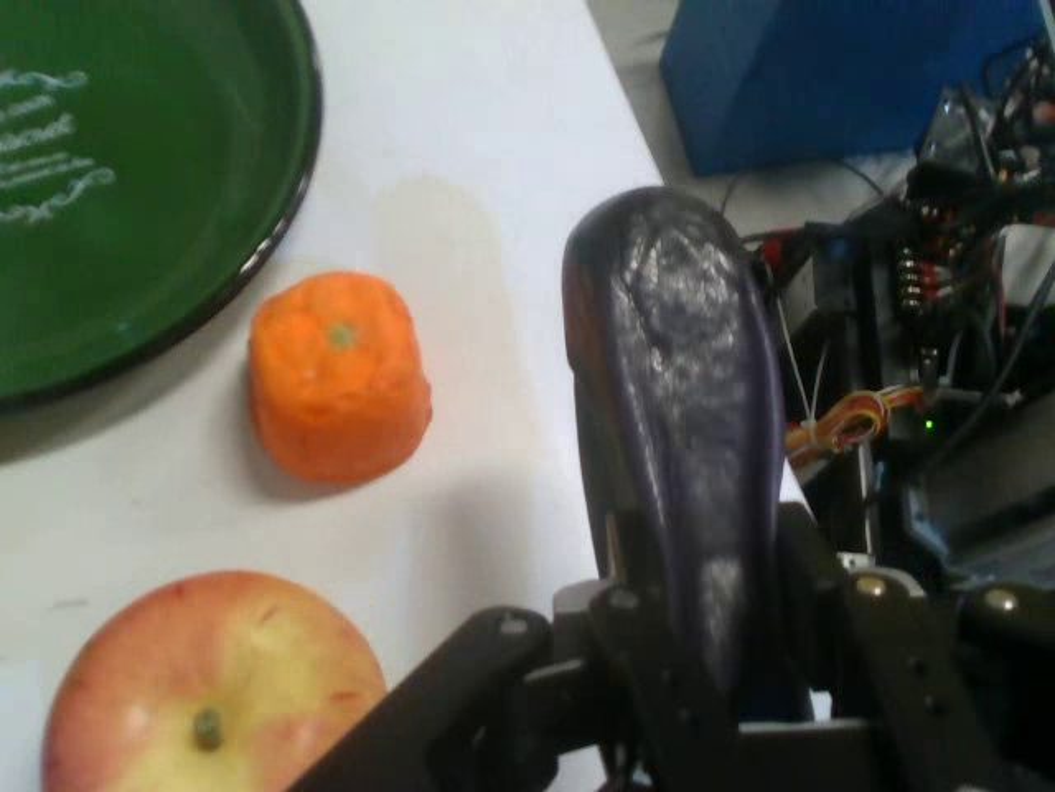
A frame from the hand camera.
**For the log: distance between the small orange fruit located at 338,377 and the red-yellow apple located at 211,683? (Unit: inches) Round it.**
About 4 inches.

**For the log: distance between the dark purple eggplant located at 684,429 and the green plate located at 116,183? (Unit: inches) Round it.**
About 10 inches.

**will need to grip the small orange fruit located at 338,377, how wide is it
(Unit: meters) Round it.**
roughly 0.05 meters

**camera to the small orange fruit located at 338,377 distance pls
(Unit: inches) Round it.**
It's roughly 11 inches from the lens.

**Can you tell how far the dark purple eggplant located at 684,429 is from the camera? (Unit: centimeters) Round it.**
The dark purple eggplant located at 684,429 sits about 17 centimeters away.

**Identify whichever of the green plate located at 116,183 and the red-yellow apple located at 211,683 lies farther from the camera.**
The green plate is more distant.

